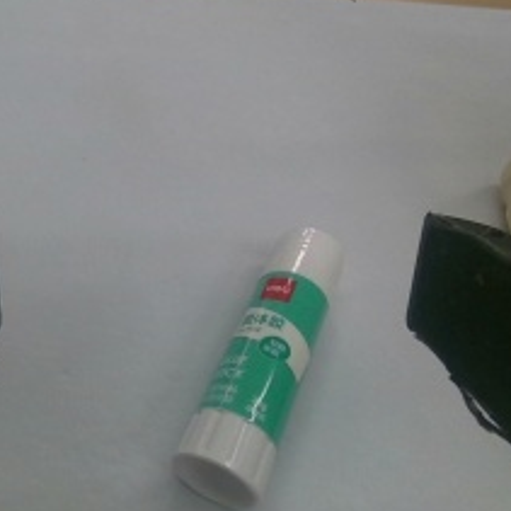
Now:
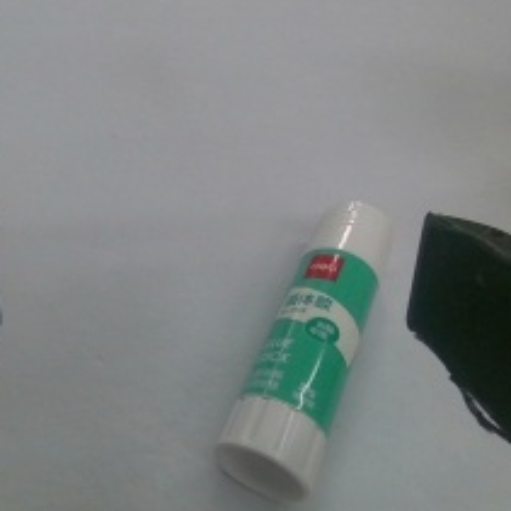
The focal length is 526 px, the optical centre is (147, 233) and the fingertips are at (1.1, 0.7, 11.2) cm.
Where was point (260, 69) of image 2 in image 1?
[223, 97]
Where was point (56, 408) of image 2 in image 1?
[25, 420]
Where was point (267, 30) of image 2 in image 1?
[231, 60]
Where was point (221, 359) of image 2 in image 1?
[181, 374]
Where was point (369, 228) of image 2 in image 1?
[321, 253]
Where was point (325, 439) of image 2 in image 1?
[275, 449]
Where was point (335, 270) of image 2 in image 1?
[288, 291]
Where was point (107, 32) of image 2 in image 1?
[80, 57]
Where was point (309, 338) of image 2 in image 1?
[262, 355]
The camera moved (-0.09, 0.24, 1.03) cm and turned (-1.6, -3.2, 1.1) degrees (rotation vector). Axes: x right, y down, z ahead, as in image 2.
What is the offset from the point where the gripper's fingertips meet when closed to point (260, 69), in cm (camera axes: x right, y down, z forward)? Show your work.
In image 1: (223, 97)
Lens distortion: small
Without the rotation = (223, 97) rotated by (1.6, 3.2, -1.1) degrees = (251, 78)
Parallax in x = 251 - 260 = -9 px, too small to triangulate
Depth ≈ 27.0 cm
Right of the camera = (x - centre x) · depth / focal length = (260 - 147) · 27.0 / 526 = 5.8 cm
Down from the camera = (y - centre y) · depth / focal length = (69 - 233) · 27.0 / 526 = -8.4 cm
Offset = (right, down, depth) - fingertips = (5.8, -8.4, 27.0) - (1.1, 0.7, 11.2) = (4.7, -9.1, 15.8) cm
Is that point where the fingertips would close? no
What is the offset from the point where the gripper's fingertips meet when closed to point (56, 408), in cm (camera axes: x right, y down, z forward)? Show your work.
In image 1: (25, 420)
Lens distortion: small
Without the rotation = (25, 420) rotated by (1.6, 3.2, -1.1) degrees = (60, 404)
Parallax in x = 60 - 56 = 4 px, too small to triangulate
Depth ≈ 14.7 cm
Right of the camera = (x - centre x) · depth / focal length = (56 - 147) · 14.7 / 526 = -2.5 cm
Down from the camera = (y - centre y) · depth / focal length = (408 - 233) · 14.7 / 526 = 4.9 cm
Offset = (right, down, depth) - fingertips = (-2.5, 4.9, 14.7) - (1.1, 0.7, 11.2) = (-3.6, 4.2, 3.5) cm
Is that point where the fingertips would close? no
